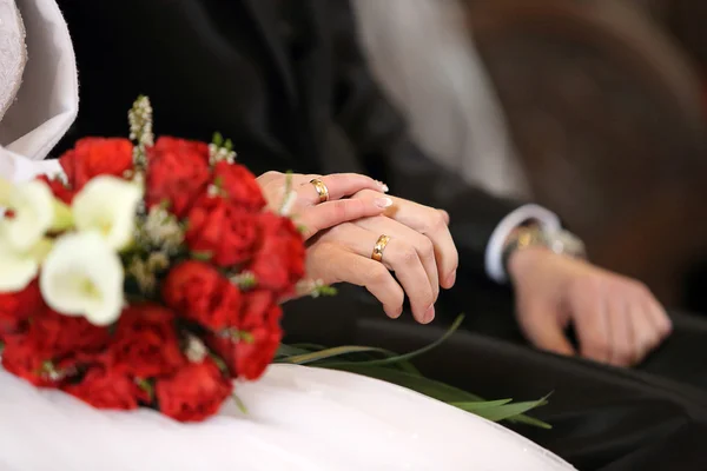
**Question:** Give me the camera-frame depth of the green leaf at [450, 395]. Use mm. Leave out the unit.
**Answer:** 834

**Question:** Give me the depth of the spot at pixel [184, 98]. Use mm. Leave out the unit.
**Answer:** 1011

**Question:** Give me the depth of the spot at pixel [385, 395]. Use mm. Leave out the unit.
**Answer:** 743

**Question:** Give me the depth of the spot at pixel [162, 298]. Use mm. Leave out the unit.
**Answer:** 644

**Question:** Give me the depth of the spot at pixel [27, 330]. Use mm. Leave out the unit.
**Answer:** 640

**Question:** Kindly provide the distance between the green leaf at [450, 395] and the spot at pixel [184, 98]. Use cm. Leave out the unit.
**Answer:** 35.9

